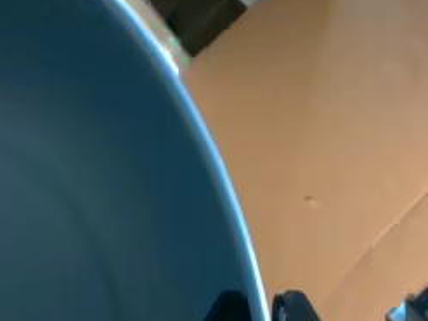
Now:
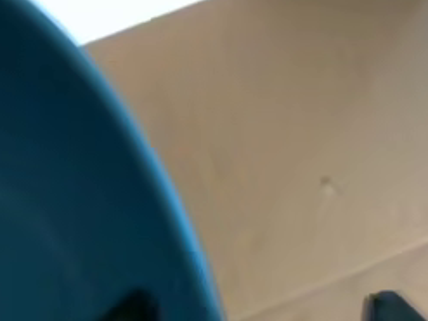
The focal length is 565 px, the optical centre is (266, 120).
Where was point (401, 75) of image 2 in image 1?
[334, 91]
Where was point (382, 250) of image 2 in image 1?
[371, 235]
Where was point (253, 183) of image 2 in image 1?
[253, 223]
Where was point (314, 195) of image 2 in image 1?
[303, 213]
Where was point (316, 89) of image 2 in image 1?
[272, 129]
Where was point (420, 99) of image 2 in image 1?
[356, 104]
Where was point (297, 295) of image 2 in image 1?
[320, 296]
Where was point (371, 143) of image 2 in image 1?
[331, 154]
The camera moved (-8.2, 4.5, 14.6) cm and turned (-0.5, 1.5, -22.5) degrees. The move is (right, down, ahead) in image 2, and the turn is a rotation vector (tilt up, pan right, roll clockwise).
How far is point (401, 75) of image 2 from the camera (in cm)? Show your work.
In image 1: (334, 91)
Lens distortion: small
Without the rotation = (334, 91) rotated by (0.5, -1.5, 22.5) degrees = (326, 112)
Shift in x = 326 - 401 = -75 px
Pixels from centre = 326 - 266 = 60 px
Depth = (focal length × move right - pixels from centre × move ahead) / shift = (565 × (-8.2) - 60 × 14.6) / (-75) = (-4633 - 876) / (-75) = -5509 / (-75) = 73.5 cm
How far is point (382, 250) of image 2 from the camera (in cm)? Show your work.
In image 1: (371, 235)
Lens distortion: small
Without the rotation = (371, 235) rotated by (0.5, -1.5, 22.5) degrees = (305, 258)
Shift in x = 305 - 382 = -77 px
Pixels from centre = 305 - 266 = 39 px
Depth = (focal length × move right - pixels from centre × move ahead) / shift = (565 × (-8.2) - 39 × 14.6) / (-77) = (-4633 - 569.4) / (-77) = -5202.4 / (-77) = 67.6 cm
